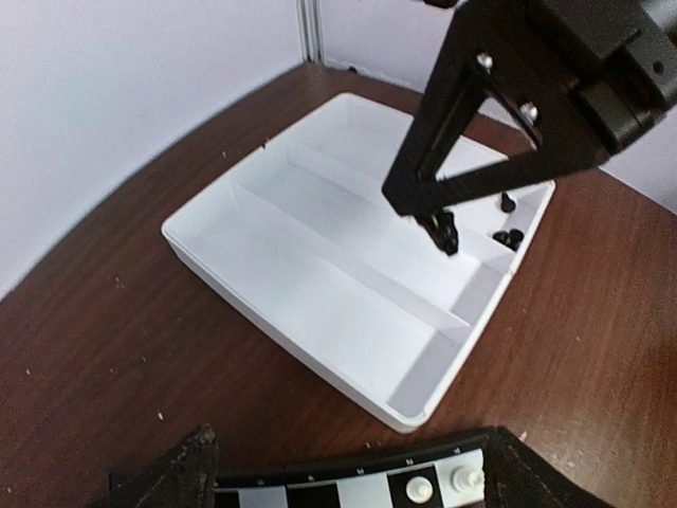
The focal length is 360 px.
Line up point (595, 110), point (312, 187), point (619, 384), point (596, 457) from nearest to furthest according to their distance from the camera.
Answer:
1. point (595, 110)
2. point (596, 457)
3. point (619, 384)
4. point (312, 187)

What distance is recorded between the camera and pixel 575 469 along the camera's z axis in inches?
7.73

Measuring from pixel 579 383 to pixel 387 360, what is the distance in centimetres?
16.0

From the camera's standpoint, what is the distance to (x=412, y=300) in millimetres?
263

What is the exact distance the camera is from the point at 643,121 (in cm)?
6.6

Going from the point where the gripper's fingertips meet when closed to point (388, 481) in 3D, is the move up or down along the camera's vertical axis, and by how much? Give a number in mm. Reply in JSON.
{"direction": "down", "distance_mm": 82}

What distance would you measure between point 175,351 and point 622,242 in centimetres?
45.9

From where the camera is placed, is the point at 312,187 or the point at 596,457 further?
the point at 312,187

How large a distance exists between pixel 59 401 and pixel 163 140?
0.378m

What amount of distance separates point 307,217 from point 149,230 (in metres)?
0.178

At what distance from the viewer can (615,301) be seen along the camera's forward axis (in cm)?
27.4

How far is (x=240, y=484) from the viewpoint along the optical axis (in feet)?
0.639

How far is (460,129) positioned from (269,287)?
0.687 feet

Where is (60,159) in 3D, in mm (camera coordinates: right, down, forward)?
(-358, -132, 332)

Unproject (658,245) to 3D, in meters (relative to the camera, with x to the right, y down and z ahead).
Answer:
(0.364, -0.023, 0.308)

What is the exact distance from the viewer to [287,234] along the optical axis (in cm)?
32.4

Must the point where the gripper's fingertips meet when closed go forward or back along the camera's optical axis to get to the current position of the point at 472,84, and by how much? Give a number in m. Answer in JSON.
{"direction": "forward", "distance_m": 0.030}

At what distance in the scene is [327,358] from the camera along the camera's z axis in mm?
258

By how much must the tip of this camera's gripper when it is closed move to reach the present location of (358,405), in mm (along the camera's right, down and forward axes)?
(6, 47, 147)

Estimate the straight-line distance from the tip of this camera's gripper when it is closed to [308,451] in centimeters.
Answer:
15.2

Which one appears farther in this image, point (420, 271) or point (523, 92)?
point (420, 271)

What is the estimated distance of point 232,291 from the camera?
253 millimetres

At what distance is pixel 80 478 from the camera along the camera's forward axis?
0.199 meters

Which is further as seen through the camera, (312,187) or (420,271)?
(312,187)

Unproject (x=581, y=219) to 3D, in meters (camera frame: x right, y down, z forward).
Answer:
(0.256, -0.050, 0.333)

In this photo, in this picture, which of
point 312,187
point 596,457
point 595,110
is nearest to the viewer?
point 595,110

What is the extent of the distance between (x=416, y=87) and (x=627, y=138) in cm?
55.5
